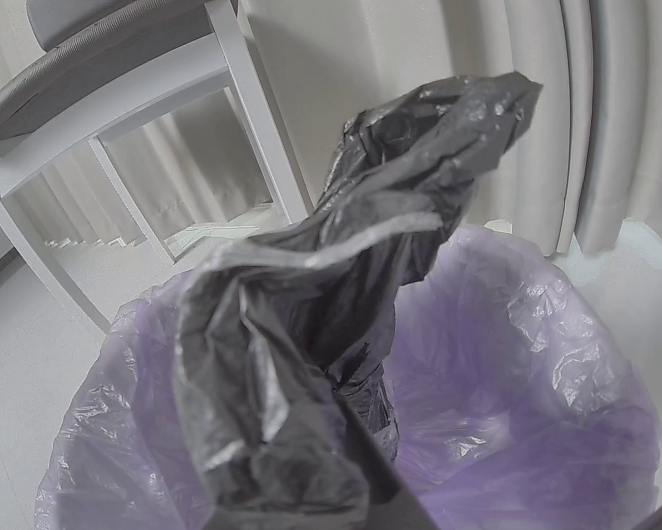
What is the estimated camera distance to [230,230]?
0.764m

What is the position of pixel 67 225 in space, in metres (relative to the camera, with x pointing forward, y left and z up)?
(1.075, 1.292, 0.173)

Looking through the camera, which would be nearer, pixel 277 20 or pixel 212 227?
pixel 277 20

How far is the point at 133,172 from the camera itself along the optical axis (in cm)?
65.6

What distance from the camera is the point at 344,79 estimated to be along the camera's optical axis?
37.2 centimetres

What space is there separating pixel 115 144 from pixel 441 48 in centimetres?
75.9

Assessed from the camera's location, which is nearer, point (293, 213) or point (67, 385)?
point (293, 213)

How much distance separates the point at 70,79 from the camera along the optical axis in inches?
7.01

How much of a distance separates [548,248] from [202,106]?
0.734 meters

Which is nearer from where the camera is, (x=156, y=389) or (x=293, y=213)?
(x=156, y=389)

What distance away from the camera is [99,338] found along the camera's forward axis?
1.120 feet

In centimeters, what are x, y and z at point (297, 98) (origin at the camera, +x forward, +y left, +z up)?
(37.1, 4.6, 23.7)

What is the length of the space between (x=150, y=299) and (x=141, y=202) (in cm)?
72.7

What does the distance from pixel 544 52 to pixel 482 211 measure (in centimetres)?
26.9

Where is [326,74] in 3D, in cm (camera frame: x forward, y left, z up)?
(36.1, 0.4, 27.0)

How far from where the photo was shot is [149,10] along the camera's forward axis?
16.8cm

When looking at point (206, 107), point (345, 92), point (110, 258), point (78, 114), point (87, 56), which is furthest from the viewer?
point (110, 258)

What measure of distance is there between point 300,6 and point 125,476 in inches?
19.18

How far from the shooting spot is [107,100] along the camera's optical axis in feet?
0.690

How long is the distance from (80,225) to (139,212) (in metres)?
0.730

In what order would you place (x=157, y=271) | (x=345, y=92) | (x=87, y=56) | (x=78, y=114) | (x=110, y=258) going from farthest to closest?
1. (x=110, y=258)
2. (x=157, y=271)
3. (x=345, y=92)
4. (x=78, y=114)
5. (x=87, y=56)

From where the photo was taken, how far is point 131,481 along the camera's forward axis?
0.303ft

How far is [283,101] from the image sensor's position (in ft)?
1.210
